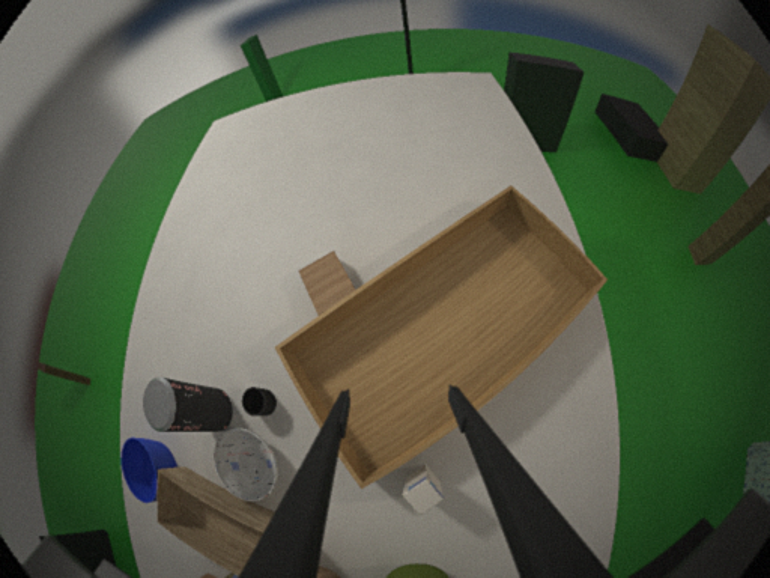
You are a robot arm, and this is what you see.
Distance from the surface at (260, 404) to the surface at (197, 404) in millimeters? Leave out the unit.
91
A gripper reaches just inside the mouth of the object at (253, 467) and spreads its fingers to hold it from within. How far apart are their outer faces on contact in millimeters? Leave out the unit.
98
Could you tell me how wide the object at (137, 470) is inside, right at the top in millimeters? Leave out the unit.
106
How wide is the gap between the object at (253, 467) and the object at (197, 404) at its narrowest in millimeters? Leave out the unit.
12
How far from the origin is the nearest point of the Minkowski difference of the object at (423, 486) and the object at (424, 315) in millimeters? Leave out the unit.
23
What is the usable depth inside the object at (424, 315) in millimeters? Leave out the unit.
44
